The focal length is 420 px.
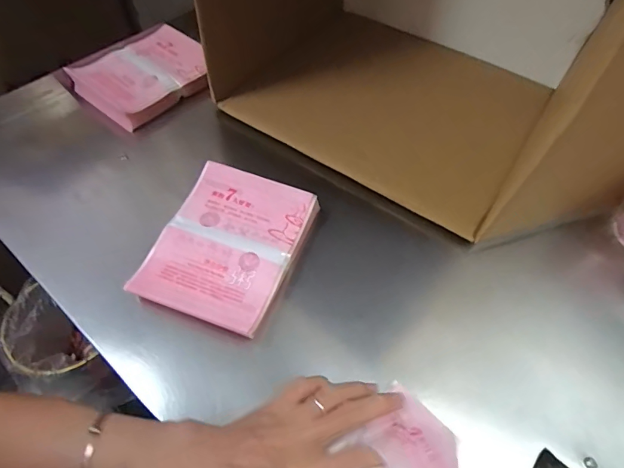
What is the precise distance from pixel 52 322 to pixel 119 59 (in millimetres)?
565

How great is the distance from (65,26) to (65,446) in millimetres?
666

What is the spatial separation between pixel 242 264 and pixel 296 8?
1.457 feet

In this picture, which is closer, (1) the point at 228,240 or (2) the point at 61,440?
(2) the point at 61,440

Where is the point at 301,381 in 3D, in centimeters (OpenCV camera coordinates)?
(-0.9, 12.0, 34.1)

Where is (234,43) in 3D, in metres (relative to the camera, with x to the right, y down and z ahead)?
(-0.129, -0.315, 0.692)

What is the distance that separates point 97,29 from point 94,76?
0.270 metres

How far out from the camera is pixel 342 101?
2.016 feet

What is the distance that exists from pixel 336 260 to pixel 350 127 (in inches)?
8.75

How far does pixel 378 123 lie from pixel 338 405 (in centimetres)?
44.0

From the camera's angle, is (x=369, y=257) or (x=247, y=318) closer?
(x=247, y=318)

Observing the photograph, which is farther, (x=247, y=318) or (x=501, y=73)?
(x=501, y=73)

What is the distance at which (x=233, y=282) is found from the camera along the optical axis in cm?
38.8

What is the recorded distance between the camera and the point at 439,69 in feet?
1.935

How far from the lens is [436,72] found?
592 millimetres

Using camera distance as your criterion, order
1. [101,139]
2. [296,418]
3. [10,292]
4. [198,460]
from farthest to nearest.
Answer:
[10,292] > [101,139] > [296,418] > [198,460]

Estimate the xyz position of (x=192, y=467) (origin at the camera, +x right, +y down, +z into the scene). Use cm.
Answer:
(-8.0, 15.8, 28.3)

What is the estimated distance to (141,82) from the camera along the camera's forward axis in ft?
1.743

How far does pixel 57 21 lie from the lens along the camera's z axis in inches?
26.65

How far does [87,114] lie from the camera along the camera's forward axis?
0.557 metres

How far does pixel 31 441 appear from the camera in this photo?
0.306 metres

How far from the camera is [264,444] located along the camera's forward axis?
296mm

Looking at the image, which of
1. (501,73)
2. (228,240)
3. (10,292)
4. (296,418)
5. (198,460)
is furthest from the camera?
(10,292)
